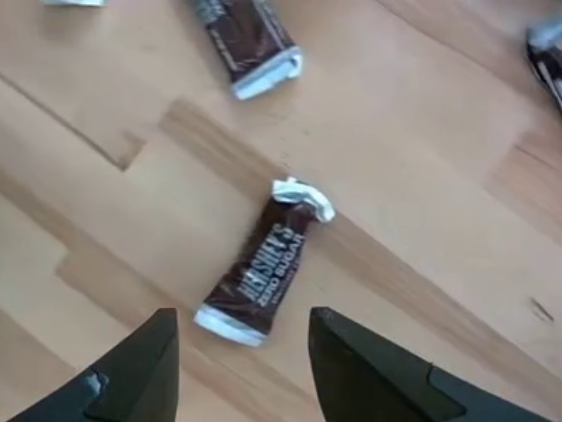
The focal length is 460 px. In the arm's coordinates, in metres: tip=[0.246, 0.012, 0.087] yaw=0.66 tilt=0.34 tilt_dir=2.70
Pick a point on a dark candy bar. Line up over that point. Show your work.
Dark candy bar: at (238, 311)
Where the gripper would land: (271, 285)
Error right in the picture ≈ -0.014 m
Error up in the picture ≈ -0.012 m
Picture right, in the arm's axes = (cos(yaw), sin(yaw)) = (cos(0.66), sin(0.66)) = (0.790, 0.613)
Picture up, in the arm's axes = (-sin(yaw), cos(yaw)) = (-0.613, 0.790)
Move = error right × picture right + error up × picture up = -0.014 × (0.790, 0.613) + (-0.012) × (-0.613, 0.790) = (-0.004, -0.018) m
Target = tip + move = (0.246, 0.012) + (-0.004, -0.018) = (0.242, -0.006) m
Length of the move = √((-0.004)² + (-0.018)²) = 0.018 m
Lined up before moving (within 0.02 m)? 0.018 < 0.02, so yes
